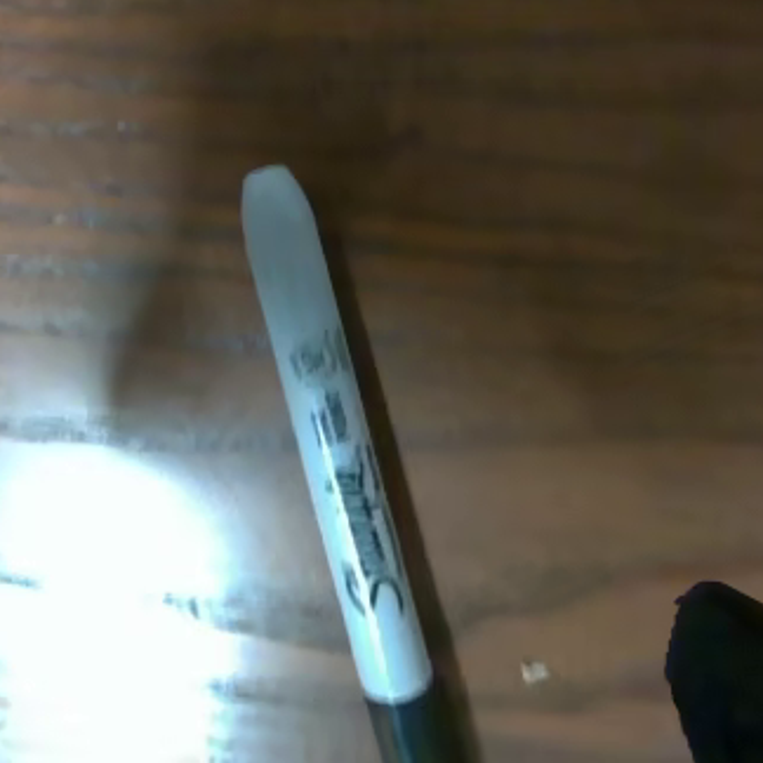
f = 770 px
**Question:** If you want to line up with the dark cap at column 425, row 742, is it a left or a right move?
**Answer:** Right

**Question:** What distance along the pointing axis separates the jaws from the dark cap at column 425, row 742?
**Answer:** About 2 centimeters

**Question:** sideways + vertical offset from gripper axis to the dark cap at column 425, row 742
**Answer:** 2 centimeters right, 5 centimeters down

